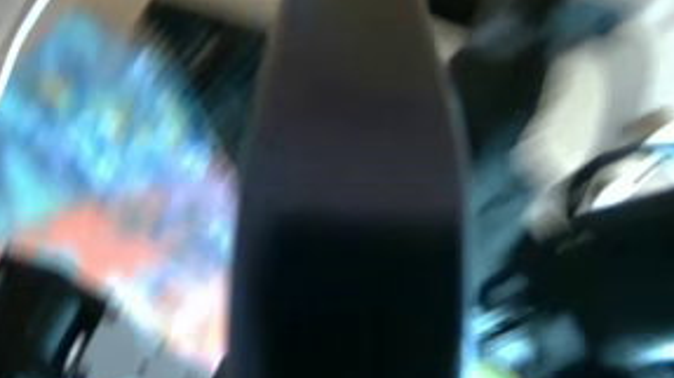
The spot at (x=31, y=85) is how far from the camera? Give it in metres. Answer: about 1.026m
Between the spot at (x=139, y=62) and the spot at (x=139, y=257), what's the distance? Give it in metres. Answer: about 0.328m
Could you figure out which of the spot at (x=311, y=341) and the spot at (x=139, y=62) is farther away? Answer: the spot at (x=139, y=62)
